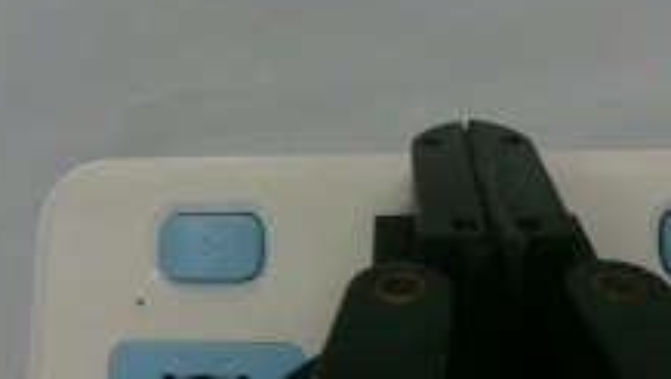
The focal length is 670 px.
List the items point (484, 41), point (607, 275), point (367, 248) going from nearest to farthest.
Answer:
point (607, 275) < point (367, 248) < point (484, 41)

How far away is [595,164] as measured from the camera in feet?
0.36

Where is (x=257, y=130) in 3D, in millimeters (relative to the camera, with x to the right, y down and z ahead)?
(-17, -13, 150)

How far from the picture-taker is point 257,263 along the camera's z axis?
0.12m

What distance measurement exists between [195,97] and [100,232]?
43 mm

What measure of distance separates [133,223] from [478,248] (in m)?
0.07

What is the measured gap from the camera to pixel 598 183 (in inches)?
4.27

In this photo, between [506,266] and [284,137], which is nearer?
[506,266]

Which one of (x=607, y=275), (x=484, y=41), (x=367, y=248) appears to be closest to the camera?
(x=607, y=275)

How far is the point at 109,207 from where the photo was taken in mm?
123

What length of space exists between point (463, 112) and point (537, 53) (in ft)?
0.07

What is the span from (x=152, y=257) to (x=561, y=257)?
7.3 cm

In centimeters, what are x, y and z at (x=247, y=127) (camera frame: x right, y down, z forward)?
(-1.9, -1.4, 15.1)

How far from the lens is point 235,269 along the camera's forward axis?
0.12 m

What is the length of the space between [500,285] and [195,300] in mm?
60

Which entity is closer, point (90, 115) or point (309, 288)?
point (309, 288)

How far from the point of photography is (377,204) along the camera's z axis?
115 mm

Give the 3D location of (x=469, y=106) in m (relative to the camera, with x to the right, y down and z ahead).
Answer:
(0.029, -0.018, 0.143)

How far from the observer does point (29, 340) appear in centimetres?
15.6

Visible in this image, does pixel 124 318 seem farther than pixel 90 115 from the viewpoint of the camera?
No

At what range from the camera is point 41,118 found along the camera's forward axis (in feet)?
0.52

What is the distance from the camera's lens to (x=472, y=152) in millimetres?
96
